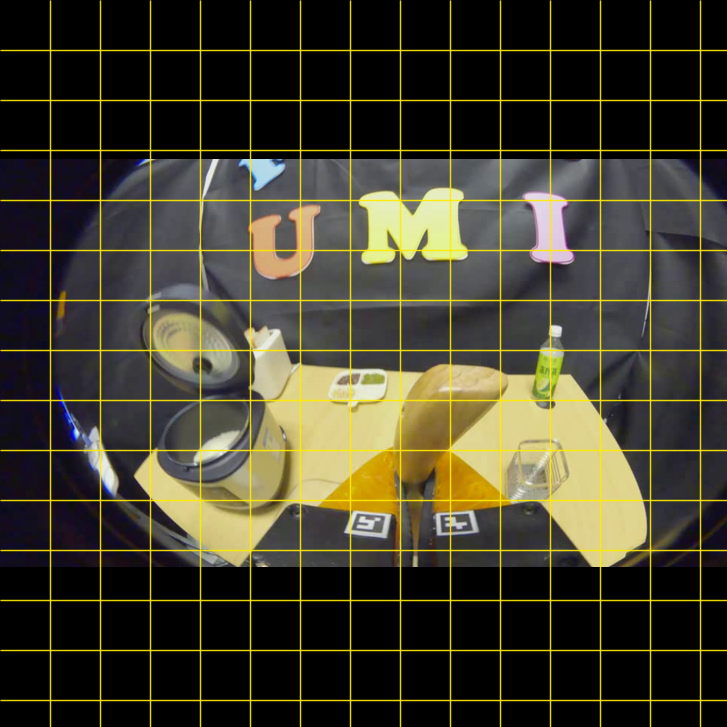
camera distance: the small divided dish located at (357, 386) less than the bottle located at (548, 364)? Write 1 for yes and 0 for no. 0
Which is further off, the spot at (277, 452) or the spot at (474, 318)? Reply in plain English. I'd go with the spot at (474, 318).
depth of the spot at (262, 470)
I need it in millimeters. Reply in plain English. About 320 millimeters from the camera.
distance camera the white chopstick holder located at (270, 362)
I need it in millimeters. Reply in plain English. About 651 millimeters from the camera.
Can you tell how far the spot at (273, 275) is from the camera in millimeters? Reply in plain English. I'd say 801 millimeters.
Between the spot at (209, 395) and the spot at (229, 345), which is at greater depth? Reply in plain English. The spot at (209, 395) is deeper.
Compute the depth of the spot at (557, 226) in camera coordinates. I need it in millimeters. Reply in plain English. It's roughly 452 millimeters from the lens.
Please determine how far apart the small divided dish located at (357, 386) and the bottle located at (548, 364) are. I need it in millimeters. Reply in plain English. That's roughly 505 millimeters.
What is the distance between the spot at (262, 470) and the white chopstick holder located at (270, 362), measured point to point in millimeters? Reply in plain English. About 395 millimeters apart.
